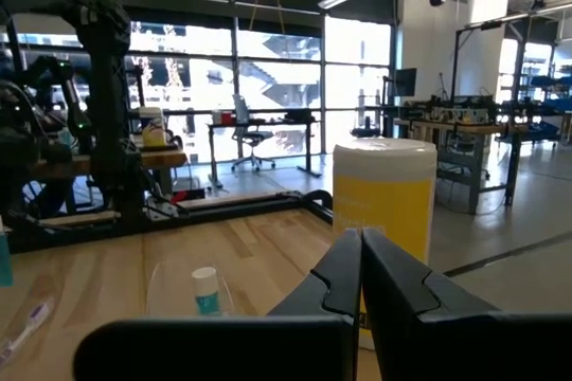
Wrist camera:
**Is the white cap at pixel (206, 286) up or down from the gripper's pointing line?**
down

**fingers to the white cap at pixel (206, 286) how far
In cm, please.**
26.7 centimetres

